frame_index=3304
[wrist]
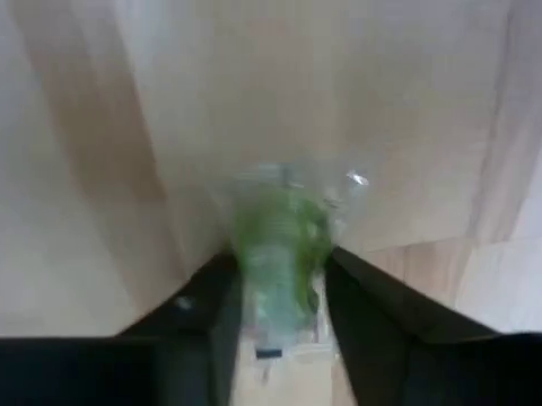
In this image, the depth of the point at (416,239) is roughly 111 mm.
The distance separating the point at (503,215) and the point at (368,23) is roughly 73 mm.
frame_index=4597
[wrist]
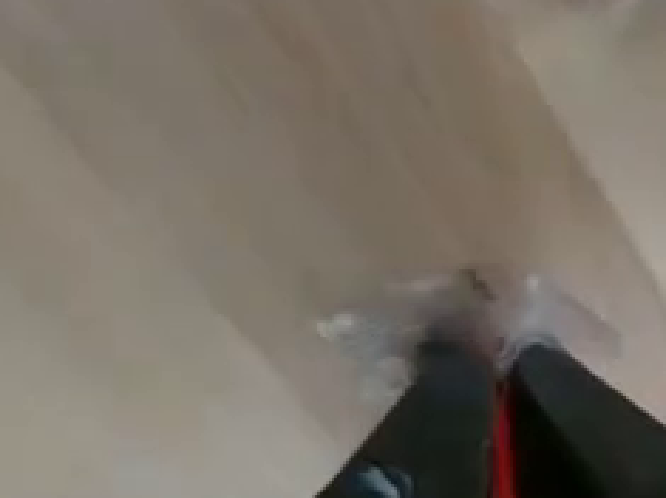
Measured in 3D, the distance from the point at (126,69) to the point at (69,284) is 26 mm.
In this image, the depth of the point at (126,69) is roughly 98 mm.
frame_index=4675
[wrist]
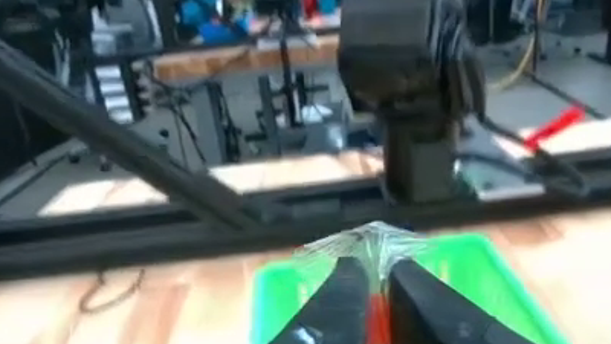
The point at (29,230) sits 407 mm from the camera.
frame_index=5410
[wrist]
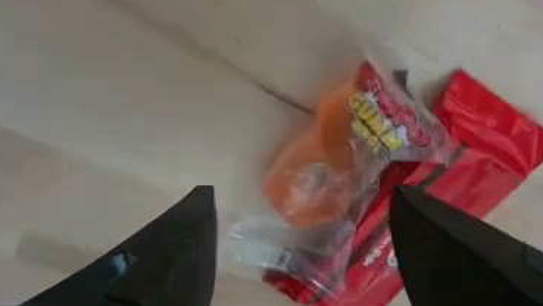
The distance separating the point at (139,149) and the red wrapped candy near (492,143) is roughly 93 mm.
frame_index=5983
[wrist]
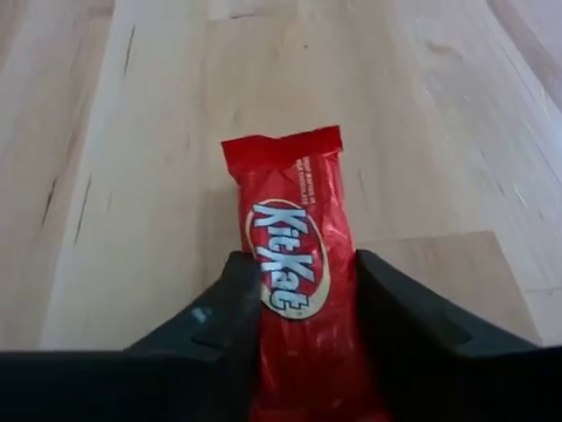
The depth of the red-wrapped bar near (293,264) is 83 mm.
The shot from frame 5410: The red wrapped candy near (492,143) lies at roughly 124 mm from the camera.
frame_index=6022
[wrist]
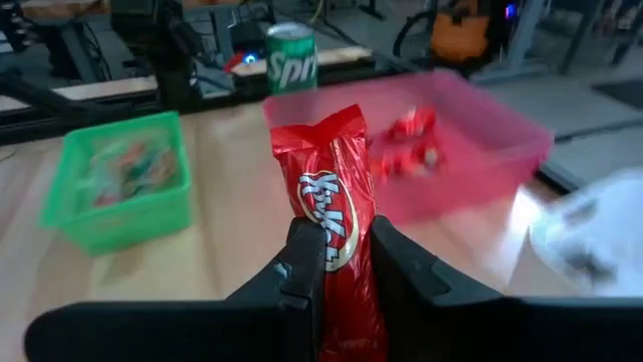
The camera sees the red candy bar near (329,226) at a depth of 92 mm.
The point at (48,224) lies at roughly 245 mm from the camera.
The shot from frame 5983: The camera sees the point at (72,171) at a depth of 110 mm.
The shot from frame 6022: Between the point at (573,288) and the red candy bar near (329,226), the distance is 165 mm.
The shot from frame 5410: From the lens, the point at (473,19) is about 115 mm away.
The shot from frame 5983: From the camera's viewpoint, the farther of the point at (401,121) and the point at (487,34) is the point at (487,34).
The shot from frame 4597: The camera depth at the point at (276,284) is 108 mm.
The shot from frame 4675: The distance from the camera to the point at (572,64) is 3989 mm.
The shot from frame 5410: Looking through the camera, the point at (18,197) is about 136 mm away.
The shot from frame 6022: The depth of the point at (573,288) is 175 mm.
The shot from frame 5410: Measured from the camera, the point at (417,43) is 117 mm away.
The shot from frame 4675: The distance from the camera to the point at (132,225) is 399 mm.
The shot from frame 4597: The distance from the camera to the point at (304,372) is 113 mm.
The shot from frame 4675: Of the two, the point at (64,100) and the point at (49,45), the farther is the point at (49,45).
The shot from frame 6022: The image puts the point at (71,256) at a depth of 290 mm.
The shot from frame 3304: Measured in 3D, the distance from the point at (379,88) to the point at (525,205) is 63 mm.
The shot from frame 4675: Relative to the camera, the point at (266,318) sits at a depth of 208 mm.
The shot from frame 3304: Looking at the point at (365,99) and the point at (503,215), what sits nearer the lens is the point at (365,99).
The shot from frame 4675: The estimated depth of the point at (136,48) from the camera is 1539 mm.
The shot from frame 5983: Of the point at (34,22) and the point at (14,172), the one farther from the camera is the point at (34,22).
